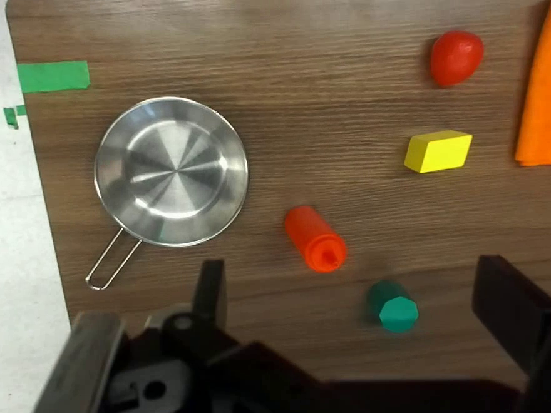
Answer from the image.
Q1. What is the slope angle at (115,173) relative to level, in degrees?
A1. Roughly 36°.

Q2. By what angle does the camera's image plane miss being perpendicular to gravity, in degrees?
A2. Roughly 16°.

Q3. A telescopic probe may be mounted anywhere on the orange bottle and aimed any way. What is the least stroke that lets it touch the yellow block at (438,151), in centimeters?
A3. Roughly 9.7 cm.

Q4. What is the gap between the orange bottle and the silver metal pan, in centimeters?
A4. Roughly 4.4 cm.

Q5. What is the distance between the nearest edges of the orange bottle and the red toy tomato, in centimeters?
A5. Roughly 16.3 cm.

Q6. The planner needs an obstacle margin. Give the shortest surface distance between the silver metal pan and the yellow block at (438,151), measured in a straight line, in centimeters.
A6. Roughly 15.3 cm.

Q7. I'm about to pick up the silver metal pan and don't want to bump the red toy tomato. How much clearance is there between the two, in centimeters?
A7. Roughly 18.6 cm.

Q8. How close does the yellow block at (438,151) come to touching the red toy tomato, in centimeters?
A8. Roughly 4.1 cm.

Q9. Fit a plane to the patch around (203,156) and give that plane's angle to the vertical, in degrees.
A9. Roughly 88°.

